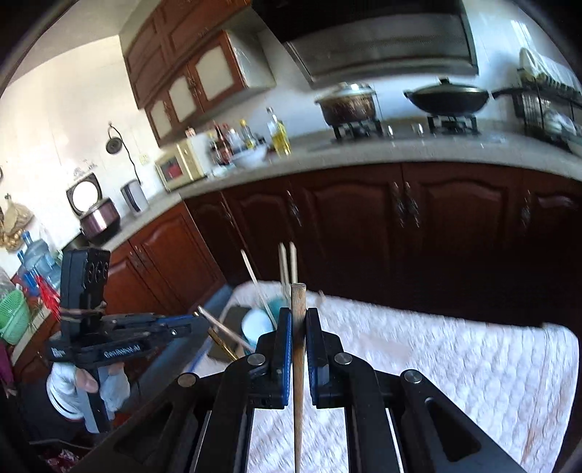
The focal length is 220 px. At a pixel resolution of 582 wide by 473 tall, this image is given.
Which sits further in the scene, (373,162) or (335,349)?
(373,162)

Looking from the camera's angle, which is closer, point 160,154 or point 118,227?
point 118,227

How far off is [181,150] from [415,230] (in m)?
1.41

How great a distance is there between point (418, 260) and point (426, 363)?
0.49 metres

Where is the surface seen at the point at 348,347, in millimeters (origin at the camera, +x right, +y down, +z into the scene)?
(105, 170, 399)

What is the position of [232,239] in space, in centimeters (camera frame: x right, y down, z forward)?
(-33.6, -10.4, 120.5)

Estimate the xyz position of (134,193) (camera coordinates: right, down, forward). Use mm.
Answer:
(-981, -403, 1094)

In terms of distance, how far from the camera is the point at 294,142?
3.894 ft

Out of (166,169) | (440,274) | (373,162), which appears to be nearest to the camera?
(373,162)

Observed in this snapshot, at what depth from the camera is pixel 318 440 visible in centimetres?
27.3

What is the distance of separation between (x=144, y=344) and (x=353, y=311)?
0.36m

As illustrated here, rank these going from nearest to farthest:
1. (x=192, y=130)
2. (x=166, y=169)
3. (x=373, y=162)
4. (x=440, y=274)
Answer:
1. (x=373, y=162)
2. (x=440, y=274)
3. (x=192, y=130)
4. (x=166, y=169)

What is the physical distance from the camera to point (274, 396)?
67 millimetres

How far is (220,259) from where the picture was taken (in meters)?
1.42

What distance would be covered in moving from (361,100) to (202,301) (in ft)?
4.78

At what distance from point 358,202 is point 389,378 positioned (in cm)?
70.3

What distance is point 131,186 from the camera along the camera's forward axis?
3.489 ft

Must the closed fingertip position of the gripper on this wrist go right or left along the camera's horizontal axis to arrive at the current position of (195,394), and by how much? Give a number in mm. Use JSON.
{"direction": "left", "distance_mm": 33}

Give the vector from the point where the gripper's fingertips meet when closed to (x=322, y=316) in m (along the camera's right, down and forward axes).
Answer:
(0.058, 0.080, 0.317)

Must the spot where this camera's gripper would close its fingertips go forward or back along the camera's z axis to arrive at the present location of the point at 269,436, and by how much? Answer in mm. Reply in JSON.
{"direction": "forward", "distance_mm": 168}

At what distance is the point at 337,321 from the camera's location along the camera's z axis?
42.4 cm

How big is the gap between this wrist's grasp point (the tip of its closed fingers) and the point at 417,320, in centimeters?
31.6

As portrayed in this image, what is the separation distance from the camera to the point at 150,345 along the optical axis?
149mm

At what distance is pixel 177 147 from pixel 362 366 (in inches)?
62.17

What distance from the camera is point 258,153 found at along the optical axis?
89.0 centimetres

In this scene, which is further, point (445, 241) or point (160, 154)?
point (160, 154)

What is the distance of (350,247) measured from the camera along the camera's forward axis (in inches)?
33.11
